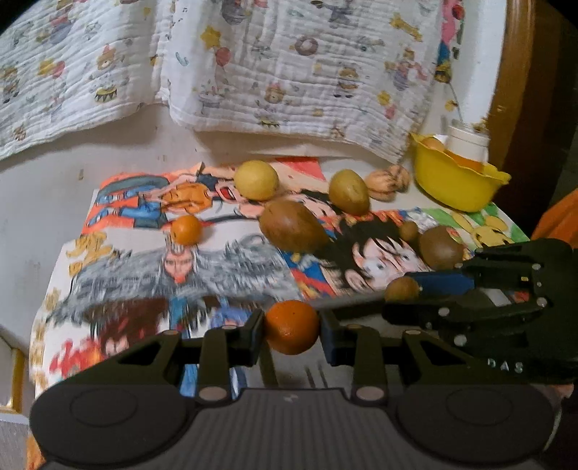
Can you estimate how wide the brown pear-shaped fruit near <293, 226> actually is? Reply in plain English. The brown pear-shaped fruit near <293, 226> is approximately 5.2 centimeters in width.
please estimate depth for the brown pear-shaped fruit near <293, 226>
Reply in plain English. Along the camera's viewing axis, the brown pear-shaped fruit near <293, 226> is 26.3 centimeters out.
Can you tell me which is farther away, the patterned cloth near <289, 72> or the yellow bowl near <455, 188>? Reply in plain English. Of the patterned cloth near <289, 72> and the yellow bowl near <455, 188>, the more remote from the camera is the yellow bowl.
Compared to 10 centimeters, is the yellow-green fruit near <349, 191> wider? no
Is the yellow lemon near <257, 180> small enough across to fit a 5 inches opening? yes
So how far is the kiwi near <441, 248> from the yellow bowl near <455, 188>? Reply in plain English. The straight-line distance between the kiwi near <441, 248> and the yellow bowl near <455, 188> is 20.1 centimeters.
